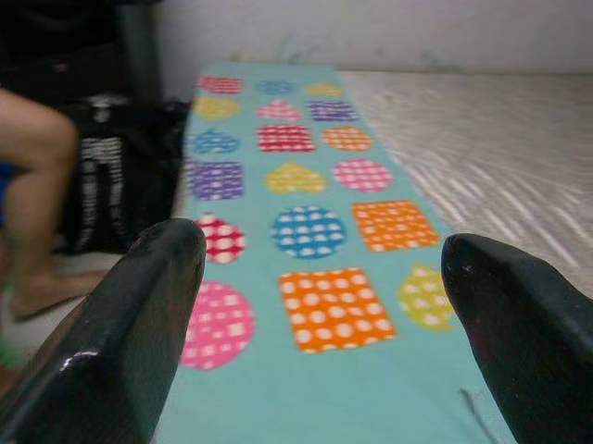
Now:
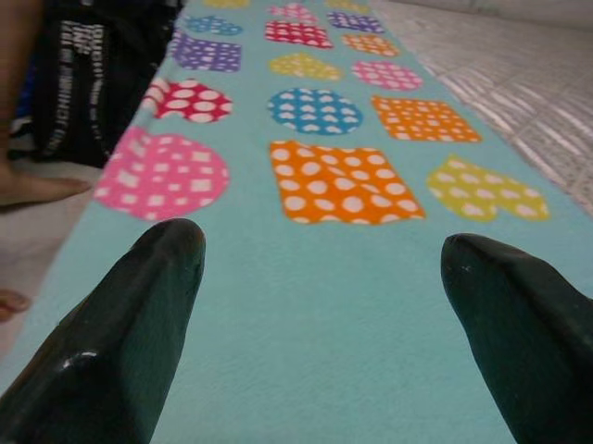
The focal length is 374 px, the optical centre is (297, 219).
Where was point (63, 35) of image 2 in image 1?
[85, 151]
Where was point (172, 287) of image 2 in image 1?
on the gripper
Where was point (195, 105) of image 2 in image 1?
[217, 244]
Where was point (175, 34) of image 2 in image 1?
[187, 163]
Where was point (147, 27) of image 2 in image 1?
[155, 133]
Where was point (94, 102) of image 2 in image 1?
[114, 203]
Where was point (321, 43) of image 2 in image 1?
[306, 145]
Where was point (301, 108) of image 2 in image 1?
[297, 231]
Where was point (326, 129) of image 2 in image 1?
[318, 250]
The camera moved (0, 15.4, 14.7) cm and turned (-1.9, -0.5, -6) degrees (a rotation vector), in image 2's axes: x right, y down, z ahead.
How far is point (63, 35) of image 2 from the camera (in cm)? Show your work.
Same point in image 1: (85, 151)
Lens distortion: small
Corrected for the turn = (85, 151) rotated by (1.9, 0.5, 6) degrees = (97, 117)
Shift in y = 117 - 35 = 82 px
Pixels from centre = 117 - 219 = -102 px
Depth = (focal length * move down - pixels from centre * move ahead) / shift = (374 * 15.4 - (-102) * 14.7) / 82 = (5759.6 - (-1499.4)) / 82 = 7259 / 82 = 88.5 cm
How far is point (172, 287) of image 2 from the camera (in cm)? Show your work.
Same point in image 1: it moves with the camera, so can't triangulate
Estimated depth: about 7.8 cm
